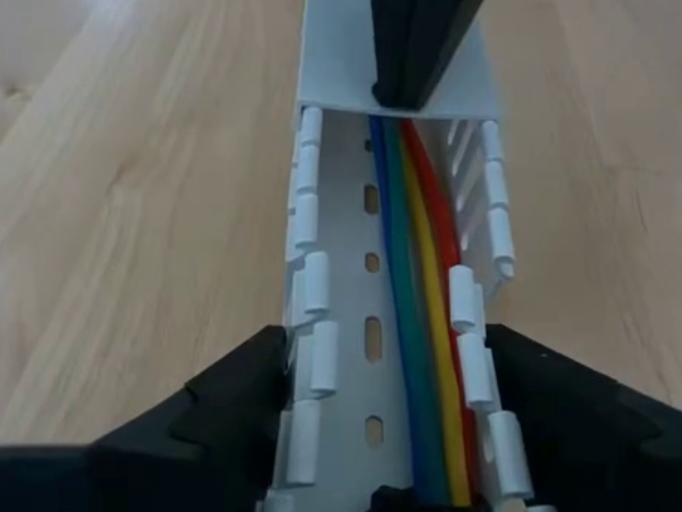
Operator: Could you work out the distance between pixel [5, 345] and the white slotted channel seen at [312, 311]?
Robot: Roughly 0.089 m.
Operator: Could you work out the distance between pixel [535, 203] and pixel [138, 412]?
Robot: Roughly 0.138 m.
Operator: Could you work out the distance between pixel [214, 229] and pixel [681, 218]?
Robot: Roughly 0.159 m.
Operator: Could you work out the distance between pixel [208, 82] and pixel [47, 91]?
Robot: Roughly 0.059 m.
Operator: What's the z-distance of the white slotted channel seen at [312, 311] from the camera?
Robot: Roughly 0.092 m.
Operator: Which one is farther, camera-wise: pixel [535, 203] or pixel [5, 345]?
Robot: Pixel [535, 203].
